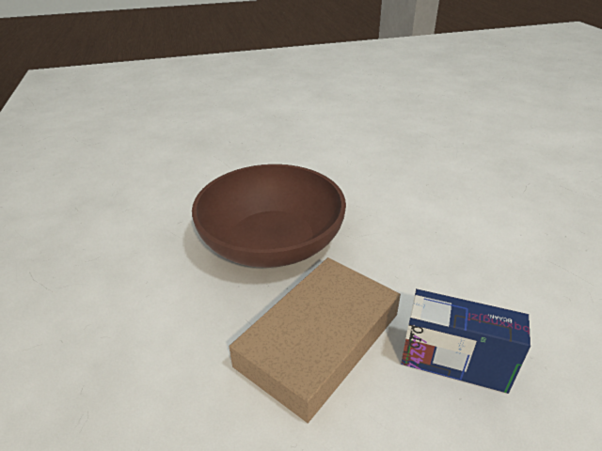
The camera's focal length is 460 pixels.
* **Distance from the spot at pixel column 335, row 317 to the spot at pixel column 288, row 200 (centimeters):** 16.6
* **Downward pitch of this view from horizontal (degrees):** 38
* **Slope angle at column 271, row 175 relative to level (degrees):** 74
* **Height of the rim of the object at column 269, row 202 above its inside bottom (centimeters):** 3.7
